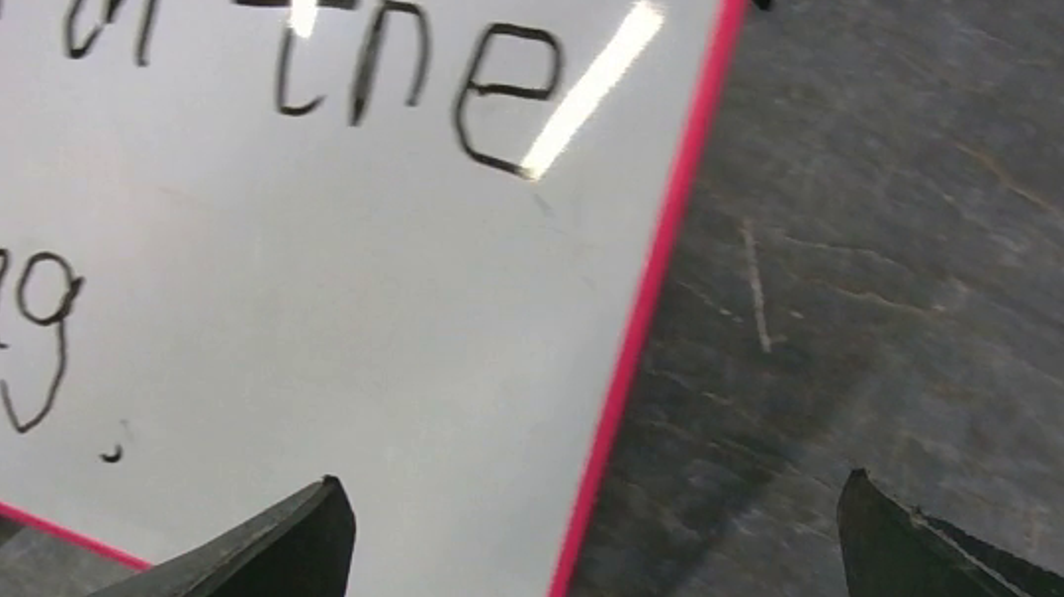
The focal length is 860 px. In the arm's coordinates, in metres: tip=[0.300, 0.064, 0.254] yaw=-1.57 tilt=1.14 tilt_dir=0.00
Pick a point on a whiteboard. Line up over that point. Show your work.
Whiteboard: at (228, 192)
Going straight down, the gripper lands at: (598, 576)
Error right in the image: about -0.121 m
Error up in the image: about 0.115 m
Image right, in the arm's axes = (cos(yaw), sin(yaw)) = (cos(-1.57), sin(-1.57)) = (0.001, -1.000)
Image up, in the arm's axes = (-sin(yaw), cos(yaw)) = (1.000, 0.001)
Move = error right * image right + error up * image up = -0.121 * (0.001, -1.000) + 0.115 * (1.000, 0.001) = (0.115, 0.121) m
New position = tip + move = (0.300, 0.064) + (0.115, 0.121) = (0.415, 0.185) m
Length of the move = sqrt(0.115^2 + 0.121^2) = 0.167 m
Lined up before the move (within 0.02 m)? 0.167 >= 0.02, so no
